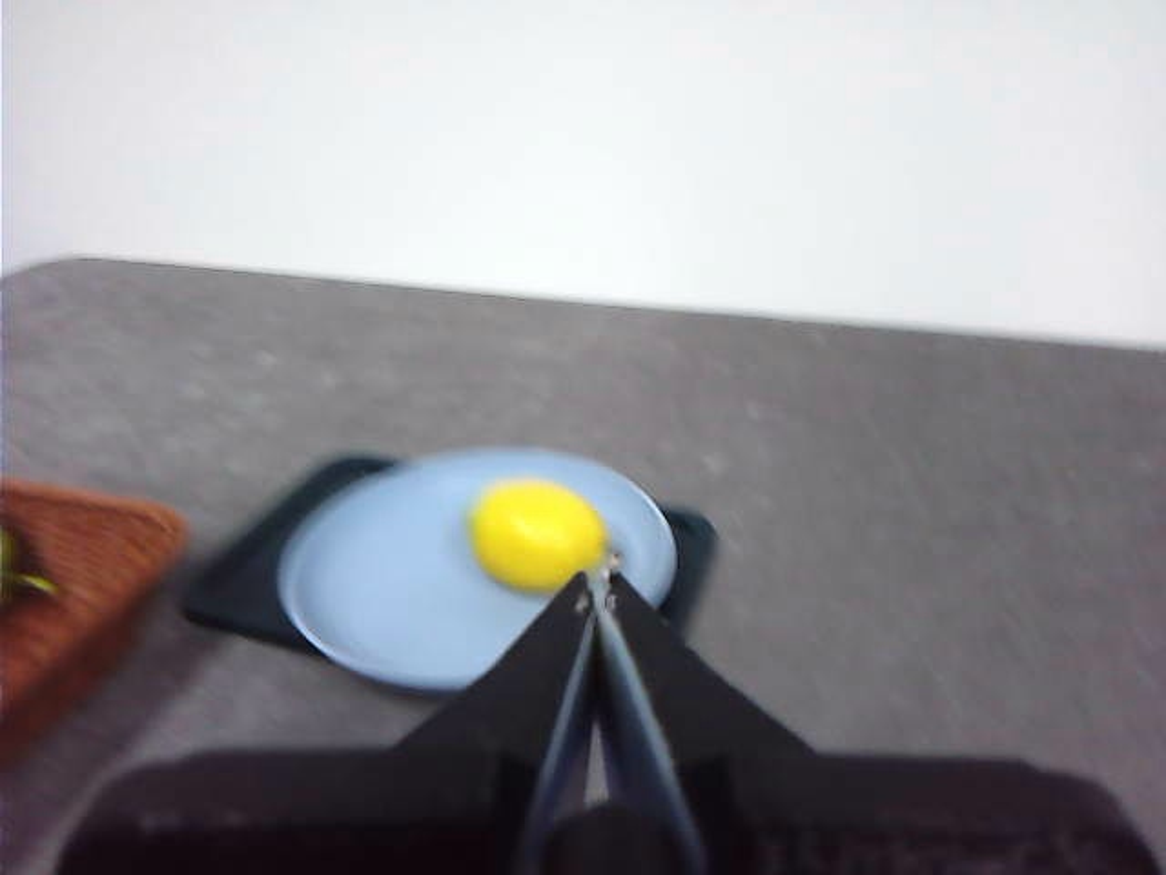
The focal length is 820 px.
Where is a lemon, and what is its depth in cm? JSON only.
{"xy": [538, 529], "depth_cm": 40.9}
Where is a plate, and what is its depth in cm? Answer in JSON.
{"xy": [374, 591], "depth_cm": 44.0}
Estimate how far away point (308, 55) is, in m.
0.790
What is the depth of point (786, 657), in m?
0.411
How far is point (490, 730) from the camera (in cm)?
8.3
